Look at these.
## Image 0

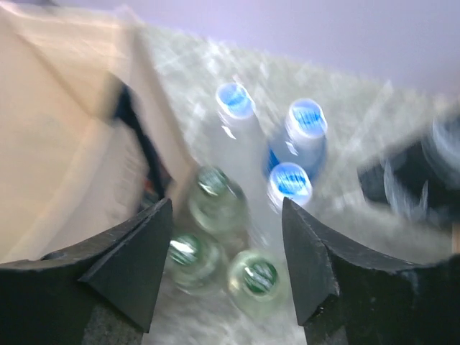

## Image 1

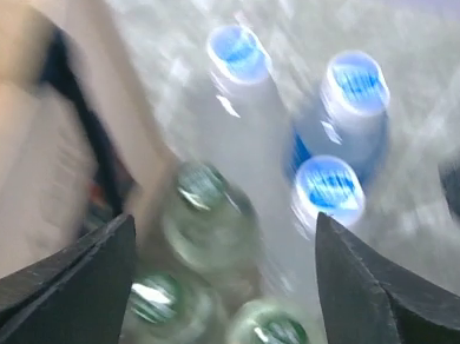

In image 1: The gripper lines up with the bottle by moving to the right.
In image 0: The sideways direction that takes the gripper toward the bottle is right.
